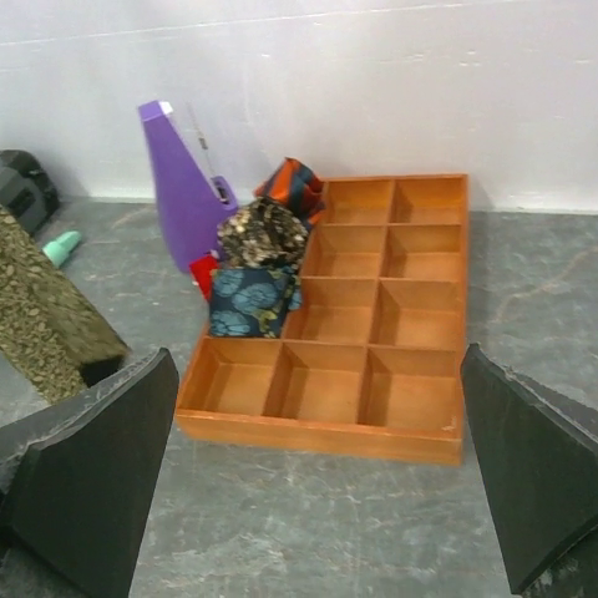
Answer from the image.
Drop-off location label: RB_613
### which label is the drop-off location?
The drop-off location label is RB_613.

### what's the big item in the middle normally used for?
sorting and storing small items

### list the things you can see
wooden compartment tray, fabric pouches or beanbags, purple tapered object, speckled block, teal item, black item, gripper fingers

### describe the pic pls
A gripper's dark fingers frame a divided wooden tray on a grey marbled surface, with patterned fabric pieces and a purple tapered object at its upper left and a pale wall behind.

### Estimate the camera's range to the tray near (322, 434). Give it in m. Format: JSON
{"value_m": 0.459}

